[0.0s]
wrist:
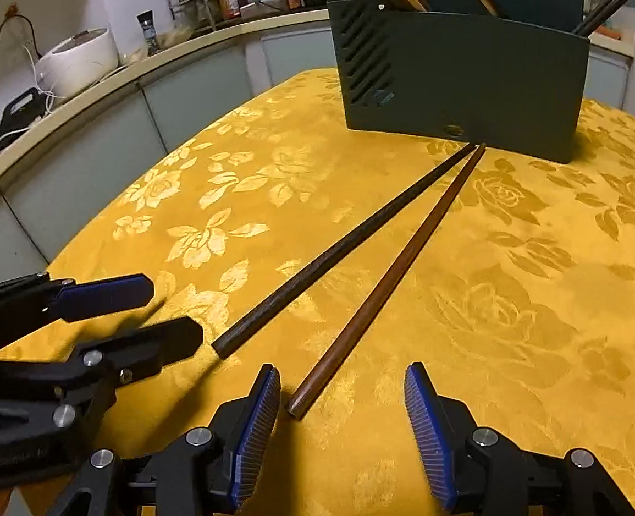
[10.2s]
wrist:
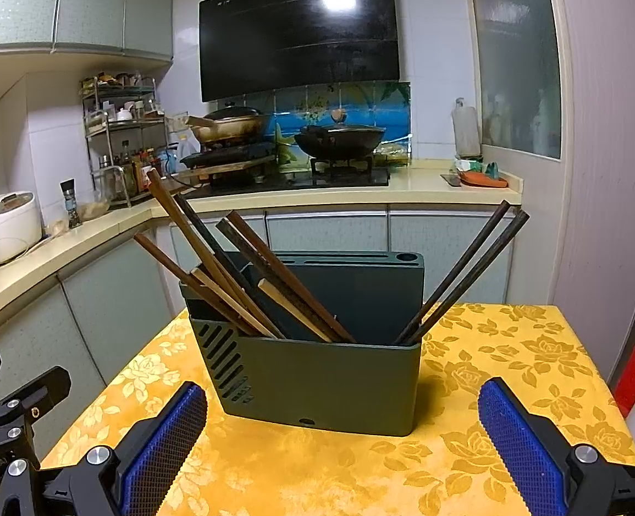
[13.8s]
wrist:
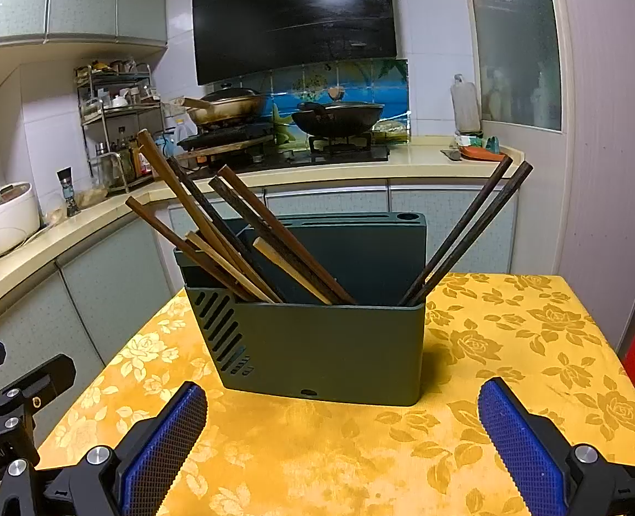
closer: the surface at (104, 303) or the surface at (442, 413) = surface at (442, 413)
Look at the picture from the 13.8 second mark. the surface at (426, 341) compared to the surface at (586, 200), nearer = surface at (426, 341)
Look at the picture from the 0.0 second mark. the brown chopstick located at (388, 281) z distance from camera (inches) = 6.4
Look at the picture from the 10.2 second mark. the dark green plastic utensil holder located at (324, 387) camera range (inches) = 11.2
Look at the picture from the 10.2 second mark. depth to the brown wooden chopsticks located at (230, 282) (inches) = 10.4
